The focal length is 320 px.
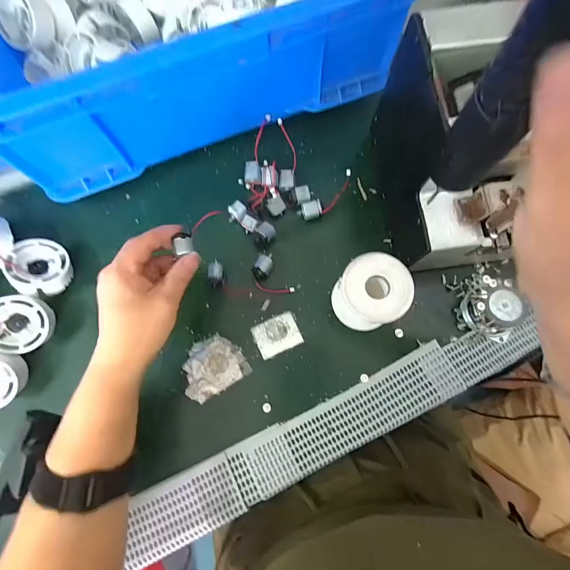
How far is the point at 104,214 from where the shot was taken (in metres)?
0.37

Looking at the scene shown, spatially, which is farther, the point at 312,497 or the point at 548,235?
the point at 312,497

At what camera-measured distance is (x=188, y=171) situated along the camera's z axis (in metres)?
0.38

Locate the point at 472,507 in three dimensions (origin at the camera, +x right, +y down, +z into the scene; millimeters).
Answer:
(179, 213, 308)

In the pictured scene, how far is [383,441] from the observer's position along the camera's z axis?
360mm

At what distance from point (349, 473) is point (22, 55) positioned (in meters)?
0.57

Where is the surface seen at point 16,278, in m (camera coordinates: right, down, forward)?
(-0.261, -0.006, 0.314)

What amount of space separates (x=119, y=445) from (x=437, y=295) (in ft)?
1.08

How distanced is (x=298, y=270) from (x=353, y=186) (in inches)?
4.87

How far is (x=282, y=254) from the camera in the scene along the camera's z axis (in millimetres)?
365

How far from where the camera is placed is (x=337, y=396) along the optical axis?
327mm

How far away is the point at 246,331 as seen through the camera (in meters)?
0.34

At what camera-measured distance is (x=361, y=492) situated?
1.029 ft

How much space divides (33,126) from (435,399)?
1.437ft

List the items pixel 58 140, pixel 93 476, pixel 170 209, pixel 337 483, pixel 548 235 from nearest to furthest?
pixel 548 235 < pixel 93 476 < pixel 58 140 < pixel 337 483 < pixel 170 209

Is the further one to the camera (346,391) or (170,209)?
(170,209)

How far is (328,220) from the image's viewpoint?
1.234 ft

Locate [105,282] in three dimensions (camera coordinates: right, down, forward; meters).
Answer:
(-0.137, -0.002, 0.246)

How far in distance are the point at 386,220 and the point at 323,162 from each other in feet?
0.34

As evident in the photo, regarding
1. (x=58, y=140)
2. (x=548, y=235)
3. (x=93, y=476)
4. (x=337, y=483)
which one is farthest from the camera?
(x=337, y=483)

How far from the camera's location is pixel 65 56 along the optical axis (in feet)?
1.13

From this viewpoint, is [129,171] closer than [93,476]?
No

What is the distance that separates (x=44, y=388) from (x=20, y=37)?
1.217 feet
